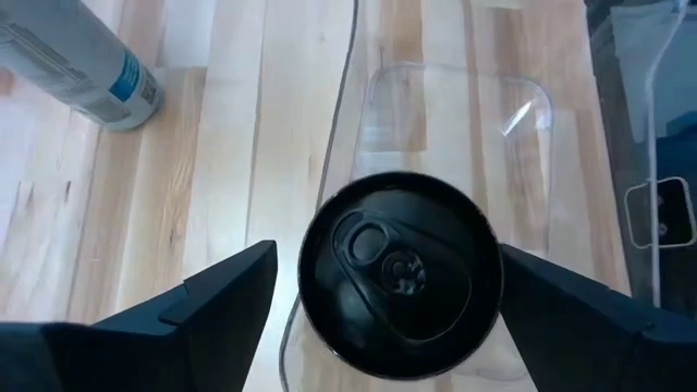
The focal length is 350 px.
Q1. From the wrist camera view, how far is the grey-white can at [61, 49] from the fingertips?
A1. 20.9 centimetres

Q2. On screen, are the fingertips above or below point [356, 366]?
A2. above

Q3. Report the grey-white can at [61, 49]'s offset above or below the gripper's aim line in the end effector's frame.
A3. 6.7 centimetres up

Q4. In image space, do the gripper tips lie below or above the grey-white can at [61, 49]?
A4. below

